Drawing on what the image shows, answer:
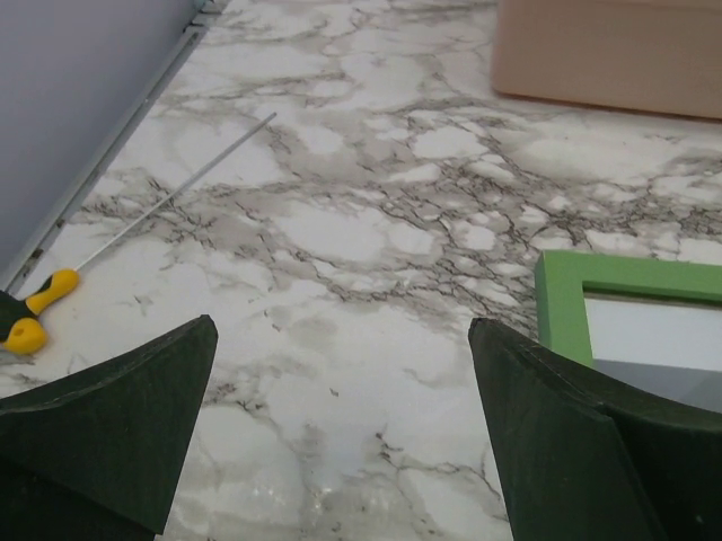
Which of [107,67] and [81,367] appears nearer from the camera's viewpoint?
[81,367]

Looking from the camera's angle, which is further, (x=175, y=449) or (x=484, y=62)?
(x=484, y=62)

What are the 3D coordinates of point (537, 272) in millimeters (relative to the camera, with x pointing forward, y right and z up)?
(266, 105, 2)

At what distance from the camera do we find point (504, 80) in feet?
1.21

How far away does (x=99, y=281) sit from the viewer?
28.6 centimetres

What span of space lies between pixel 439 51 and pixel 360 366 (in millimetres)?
336

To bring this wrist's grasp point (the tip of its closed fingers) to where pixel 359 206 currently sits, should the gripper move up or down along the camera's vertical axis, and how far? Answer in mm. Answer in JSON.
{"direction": "up", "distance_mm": 68}

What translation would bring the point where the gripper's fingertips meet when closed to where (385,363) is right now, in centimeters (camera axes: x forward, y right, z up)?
(9.8, 1.8, -3.0)

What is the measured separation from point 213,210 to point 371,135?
0.456ft

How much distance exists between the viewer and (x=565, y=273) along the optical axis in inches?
9.96

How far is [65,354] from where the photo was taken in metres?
0.26

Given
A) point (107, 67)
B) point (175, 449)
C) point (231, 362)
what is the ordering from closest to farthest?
1. point (175, 449)
2. point (231, 362)
3. point (107, 67)

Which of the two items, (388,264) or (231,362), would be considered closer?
(231,362)

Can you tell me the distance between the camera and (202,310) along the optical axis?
27.1 cm

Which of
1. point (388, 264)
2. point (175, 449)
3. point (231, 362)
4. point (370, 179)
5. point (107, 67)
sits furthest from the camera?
point (107, 67)

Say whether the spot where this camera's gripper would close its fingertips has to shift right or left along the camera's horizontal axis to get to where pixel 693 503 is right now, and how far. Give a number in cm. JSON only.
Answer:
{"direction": "right", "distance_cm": 4.9}

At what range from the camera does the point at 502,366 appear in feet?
0.39

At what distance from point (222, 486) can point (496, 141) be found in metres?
0.31

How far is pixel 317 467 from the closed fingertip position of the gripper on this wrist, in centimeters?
10.3

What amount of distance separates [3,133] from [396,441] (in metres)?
0.35

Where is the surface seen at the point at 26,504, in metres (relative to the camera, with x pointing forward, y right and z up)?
(0.065, -0.050, -0.034)

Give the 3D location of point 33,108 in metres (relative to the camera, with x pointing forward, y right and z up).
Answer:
(0.341, -0.258, 0.131)

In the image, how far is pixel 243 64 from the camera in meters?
0.43

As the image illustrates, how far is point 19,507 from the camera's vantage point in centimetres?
6.4

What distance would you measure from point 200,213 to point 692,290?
315 millimetres

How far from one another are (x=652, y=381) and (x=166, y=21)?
0.57 m

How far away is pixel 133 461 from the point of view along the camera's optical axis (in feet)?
0.31
